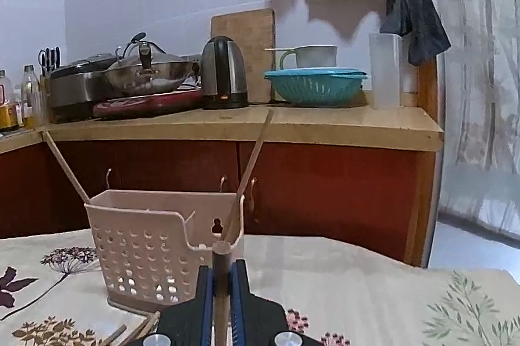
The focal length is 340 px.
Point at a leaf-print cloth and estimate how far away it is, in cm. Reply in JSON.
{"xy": [373, 308], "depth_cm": 38.1}
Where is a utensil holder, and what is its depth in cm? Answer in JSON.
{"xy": [153, 241], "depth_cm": 37.0}
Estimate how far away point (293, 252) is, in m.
0.56
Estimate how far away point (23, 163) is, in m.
1.00
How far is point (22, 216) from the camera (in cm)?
100.6
